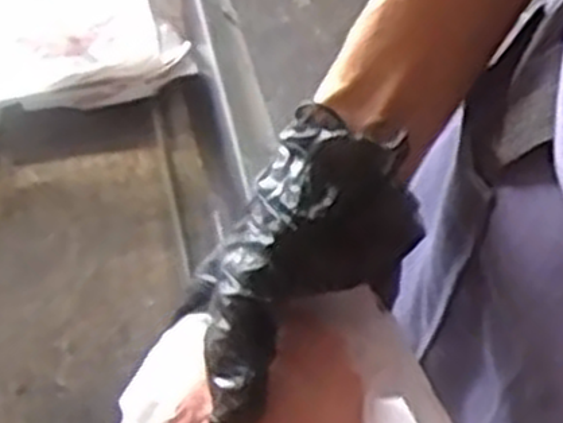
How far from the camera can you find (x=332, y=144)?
1.223ft

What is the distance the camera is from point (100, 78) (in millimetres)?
591

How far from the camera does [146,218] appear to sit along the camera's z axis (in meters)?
0.577

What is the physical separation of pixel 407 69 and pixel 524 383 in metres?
0.124

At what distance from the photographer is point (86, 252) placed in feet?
1.870

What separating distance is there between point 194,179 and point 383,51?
0.759 feet

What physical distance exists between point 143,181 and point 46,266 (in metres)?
0.077

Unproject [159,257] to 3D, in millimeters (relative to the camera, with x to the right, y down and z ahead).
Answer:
(-68, 26, 558)

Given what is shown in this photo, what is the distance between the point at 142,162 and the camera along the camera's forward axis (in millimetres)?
606

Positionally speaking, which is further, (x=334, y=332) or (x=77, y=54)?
(x=77, y=54)

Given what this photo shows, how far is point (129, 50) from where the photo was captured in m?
0.588

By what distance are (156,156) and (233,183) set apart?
0.183 feet

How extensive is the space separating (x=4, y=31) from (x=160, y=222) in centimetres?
15.9

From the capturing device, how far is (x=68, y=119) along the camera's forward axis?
61.3cm

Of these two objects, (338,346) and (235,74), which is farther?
(235,74)

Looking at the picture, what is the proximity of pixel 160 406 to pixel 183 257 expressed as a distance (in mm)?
180

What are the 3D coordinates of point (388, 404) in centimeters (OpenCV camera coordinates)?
(3.7, 6.7, 36.2)

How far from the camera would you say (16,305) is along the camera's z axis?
556mm

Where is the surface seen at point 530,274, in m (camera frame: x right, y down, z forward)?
(0.086, 0.021, 0.358)

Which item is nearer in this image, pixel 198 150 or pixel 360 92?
pixel 360 92

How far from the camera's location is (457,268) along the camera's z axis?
1.372ft
